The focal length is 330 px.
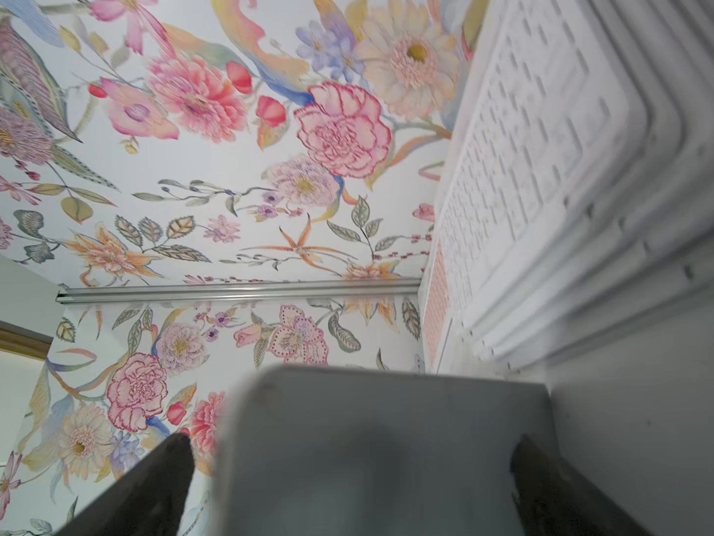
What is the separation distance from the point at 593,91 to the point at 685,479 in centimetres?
14.8

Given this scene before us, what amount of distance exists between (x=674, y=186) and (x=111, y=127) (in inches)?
22.70

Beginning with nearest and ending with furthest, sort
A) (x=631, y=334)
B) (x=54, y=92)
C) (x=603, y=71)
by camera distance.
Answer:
1. (x=603, y=71)
2. (x=631, y=334)
3. (x=54, y=92)

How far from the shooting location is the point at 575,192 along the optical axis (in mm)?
135

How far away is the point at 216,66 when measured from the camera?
1.240ft

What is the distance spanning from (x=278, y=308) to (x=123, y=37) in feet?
1.972

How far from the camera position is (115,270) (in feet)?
2.564

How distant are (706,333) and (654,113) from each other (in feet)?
0.265

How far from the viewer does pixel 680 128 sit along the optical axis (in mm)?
103

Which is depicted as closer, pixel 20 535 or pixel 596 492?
pixel 596 492

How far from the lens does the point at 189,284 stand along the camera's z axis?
2.766 feet

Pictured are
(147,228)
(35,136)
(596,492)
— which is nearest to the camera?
(596,492)

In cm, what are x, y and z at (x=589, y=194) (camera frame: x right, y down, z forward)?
(9.0, -2.7, 13.1)

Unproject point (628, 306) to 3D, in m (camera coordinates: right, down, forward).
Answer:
(0.122, 0.016, 0.152)

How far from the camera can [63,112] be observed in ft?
1.388

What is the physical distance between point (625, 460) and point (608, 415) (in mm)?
19

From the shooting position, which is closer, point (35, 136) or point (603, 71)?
point (603, 71)

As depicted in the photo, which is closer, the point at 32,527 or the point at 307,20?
the point at 307,20

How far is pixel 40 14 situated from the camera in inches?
12.96

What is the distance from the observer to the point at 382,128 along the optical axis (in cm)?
44.8

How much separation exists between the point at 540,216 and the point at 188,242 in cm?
68.2

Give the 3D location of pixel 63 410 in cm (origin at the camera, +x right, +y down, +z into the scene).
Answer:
(-69.3, 31.3, 76.4)

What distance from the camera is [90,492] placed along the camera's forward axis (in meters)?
0.696
